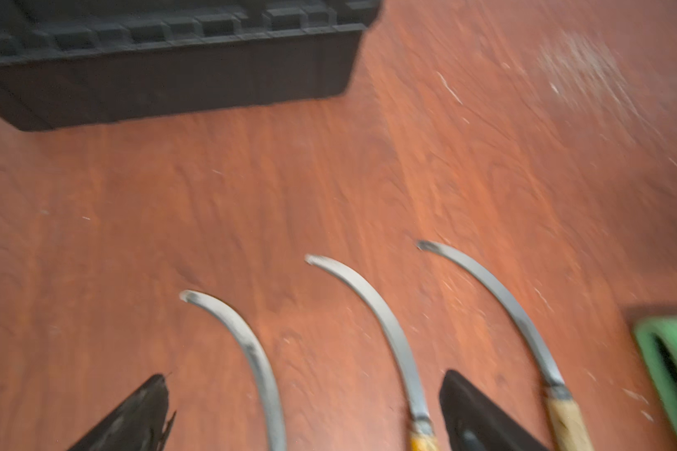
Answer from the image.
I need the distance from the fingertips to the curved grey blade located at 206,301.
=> 195 millimeters
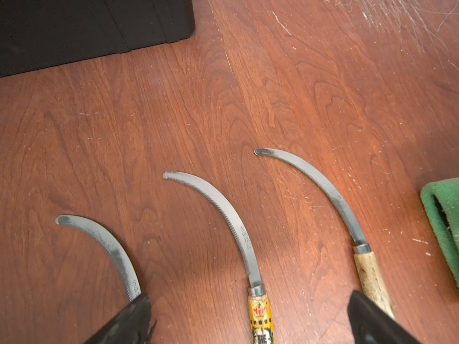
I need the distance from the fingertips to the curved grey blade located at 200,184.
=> 167 millimeters
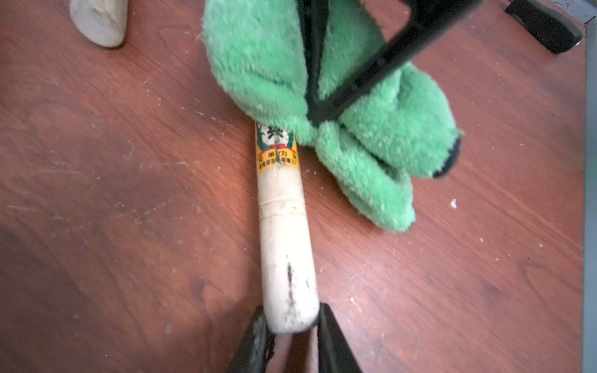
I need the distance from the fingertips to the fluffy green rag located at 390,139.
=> 82 millimeters
